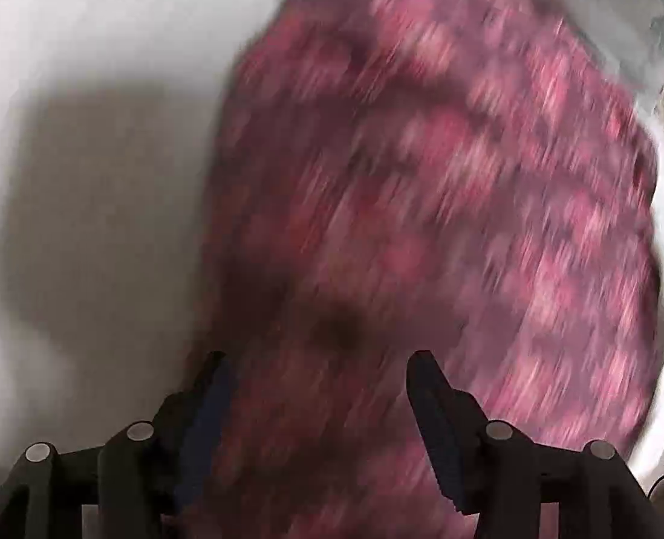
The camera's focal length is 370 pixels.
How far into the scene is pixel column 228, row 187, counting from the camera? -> 166 millimetres.
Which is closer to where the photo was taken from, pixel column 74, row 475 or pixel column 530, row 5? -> Pixel column 74, row 475.
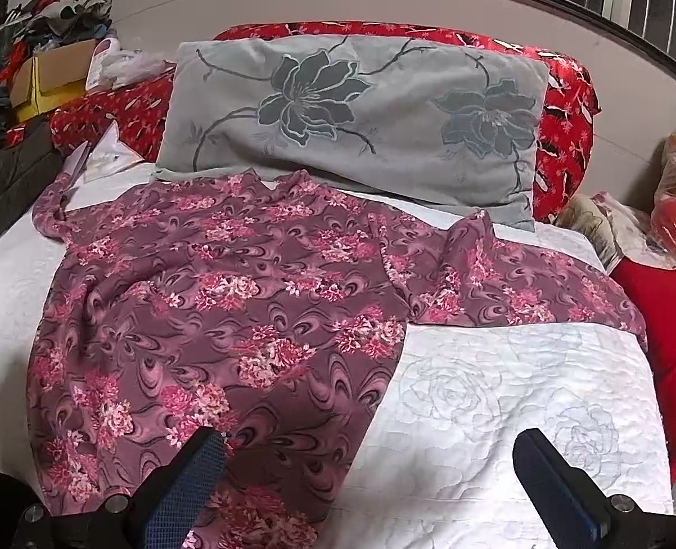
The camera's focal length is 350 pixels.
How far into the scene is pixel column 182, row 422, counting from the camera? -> 192 millimetres.
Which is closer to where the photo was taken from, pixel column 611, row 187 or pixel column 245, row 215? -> Pixel column 245, row 215.
